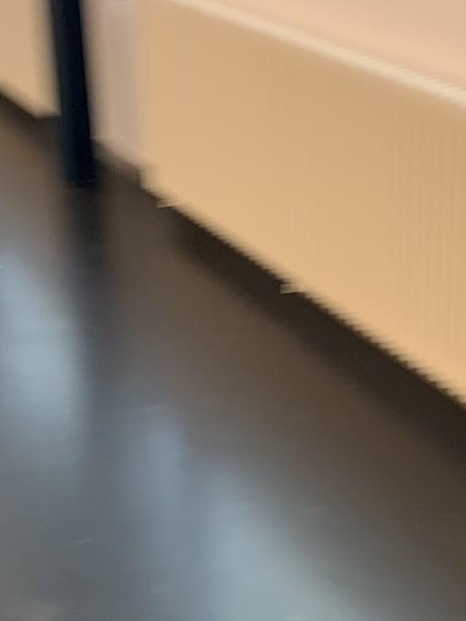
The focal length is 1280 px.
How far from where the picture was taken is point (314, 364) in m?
3.61

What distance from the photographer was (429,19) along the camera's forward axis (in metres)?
2.97

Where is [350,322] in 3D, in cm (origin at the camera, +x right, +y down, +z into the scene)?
(31, 3, 334)

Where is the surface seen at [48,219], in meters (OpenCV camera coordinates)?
(-0.67, -0.33, 4.73)

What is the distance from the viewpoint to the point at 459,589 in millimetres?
2617

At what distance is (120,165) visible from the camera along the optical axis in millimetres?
4563

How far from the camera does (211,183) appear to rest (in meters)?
3.92

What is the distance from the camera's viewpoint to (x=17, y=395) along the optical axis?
351 cm

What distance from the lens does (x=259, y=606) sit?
2599 millimetres

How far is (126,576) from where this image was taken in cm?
272

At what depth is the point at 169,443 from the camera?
324 cm

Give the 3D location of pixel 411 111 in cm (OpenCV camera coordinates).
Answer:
(40, -45, 289)
